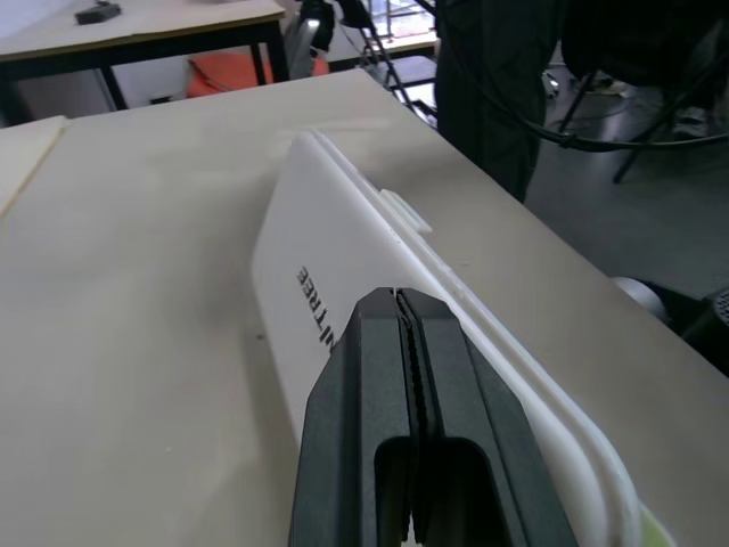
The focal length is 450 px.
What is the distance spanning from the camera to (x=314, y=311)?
0.162 metres

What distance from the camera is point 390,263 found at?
132 millimetres

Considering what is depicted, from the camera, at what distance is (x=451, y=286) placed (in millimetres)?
121

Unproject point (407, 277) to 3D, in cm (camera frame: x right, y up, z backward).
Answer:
(1.2, -0.1, -12.4)

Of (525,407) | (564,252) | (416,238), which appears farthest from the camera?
(564,252)

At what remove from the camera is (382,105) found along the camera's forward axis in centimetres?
47.9

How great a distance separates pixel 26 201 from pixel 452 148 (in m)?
0.357

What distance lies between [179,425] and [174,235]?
15.8cm

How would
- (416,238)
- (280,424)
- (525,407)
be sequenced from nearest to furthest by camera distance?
(525,407)
(416,238)
(280,424)

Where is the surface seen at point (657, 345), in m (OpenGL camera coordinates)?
(0.127, -0.031, -0.192)

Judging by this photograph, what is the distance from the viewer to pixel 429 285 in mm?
120

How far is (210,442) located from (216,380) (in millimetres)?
31

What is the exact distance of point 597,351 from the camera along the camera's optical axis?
192 millimetres

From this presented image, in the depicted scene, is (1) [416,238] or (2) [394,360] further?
(1) [416,238]

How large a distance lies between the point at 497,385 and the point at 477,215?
23.3 centimetres

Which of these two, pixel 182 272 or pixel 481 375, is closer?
pixel 481 375

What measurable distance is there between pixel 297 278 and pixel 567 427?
122 mm

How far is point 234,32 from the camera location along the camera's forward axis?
0.898m

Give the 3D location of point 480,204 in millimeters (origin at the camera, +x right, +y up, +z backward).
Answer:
(78, 47, -300)

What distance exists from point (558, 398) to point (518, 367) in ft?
0.035

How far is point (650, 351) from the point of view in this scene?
19.0cm

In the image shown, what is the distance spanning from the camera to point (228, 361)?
0.203m

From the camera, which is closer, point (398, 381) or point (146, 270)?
point (398, 381)
